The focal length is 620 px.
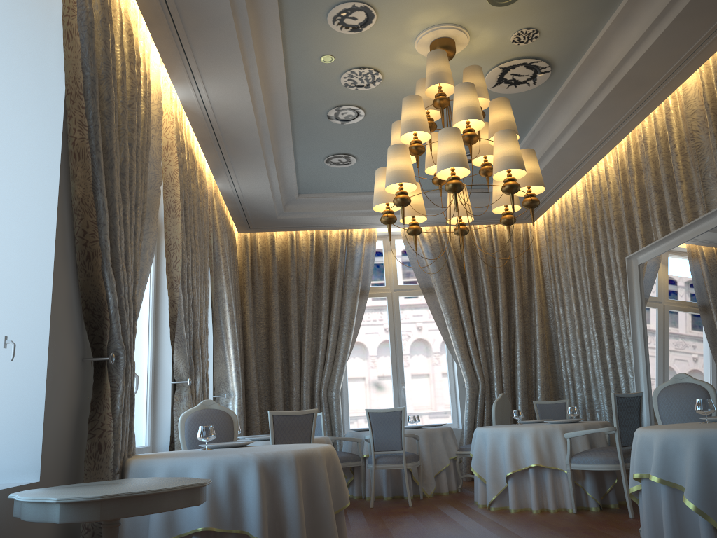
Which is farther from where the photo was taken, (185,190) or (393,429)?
(393,429)

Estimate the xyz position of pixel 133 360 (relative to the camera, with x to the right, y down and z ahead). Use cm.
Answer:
(-151, 61, 417)

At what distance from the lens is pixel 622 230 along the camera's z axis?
781 cm

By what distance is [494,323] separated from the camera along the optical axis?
32.8 ft

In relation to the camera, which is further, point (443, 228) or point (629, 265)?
point (443, 228)

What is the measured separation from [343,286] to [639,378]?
4919 millimetres

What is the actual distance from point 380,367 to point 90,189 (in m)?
13.5

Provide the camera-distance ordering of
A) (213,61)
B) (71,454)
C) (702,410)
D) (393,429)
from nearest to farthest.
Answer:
(71,454) < (702,410) < (213,61) < (393,429)

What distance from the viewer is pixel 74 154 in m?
3.70

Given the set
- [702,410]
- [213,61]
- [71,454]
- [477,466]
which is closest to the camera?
[71,454]

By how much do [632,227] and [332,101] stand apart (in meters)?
3.91

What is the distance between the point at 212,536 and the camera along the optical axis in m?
3.51

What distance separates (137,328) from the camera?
245 inches

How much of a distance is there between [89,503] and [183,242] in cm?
404

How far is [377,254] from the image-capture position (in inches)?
684

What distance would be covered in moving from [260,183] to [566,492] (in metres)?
5.13

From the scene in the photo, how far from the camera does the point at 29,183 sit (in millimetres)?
3576

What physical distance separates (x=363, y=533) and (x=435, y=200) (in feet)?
17.9

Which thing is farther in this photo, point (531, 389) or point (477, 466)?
point (531, 389)

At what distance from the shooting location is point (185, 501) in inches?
103

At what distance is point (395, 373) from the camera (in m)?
10.2

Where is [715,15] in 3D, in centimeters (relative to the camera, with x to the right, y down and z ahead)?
(294, -208, 511)

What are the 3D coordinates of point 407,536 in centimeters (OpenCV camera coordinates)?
(41, 228, 528)
